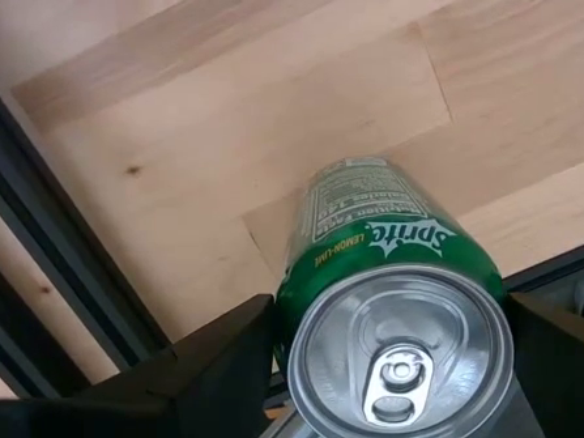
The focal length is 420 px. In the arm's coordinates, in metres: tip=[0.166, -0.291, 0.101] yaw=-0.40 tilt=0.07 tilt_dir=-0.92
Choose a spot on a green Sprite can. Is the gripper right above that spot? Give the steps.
Green Sprite can: at (378, 241)
Going straight down, the gripper lands at: (387, 313)
Gap right in the image ≈ -0.003 m
Gap up in the image ≈ 0.023 m
Image right, in the arm's axes = (cos(yaw), sin(yaw)) = (cos(-0.40), sin(-0.40)) = (0.921, -0.389)
Image up, in the arm's axes = (-sin(yaw), cos(yaw)) = (0.389, 0.921)
Move = gap right × image right + gap up × image up = -0.003 × (0.921, -0.389) + 0.023 × (0.389, 0.921) = (0.006, 0.022) m
New position = tip + move = (0.166, -0.291) + (0.006, 0.022) = (0.172, -0.269) m
Length of the move = √(0.006² + 0.022²) = 0.023 m
Lined up (within 0.02 m)? 0.023 ≥ 0.02, so no
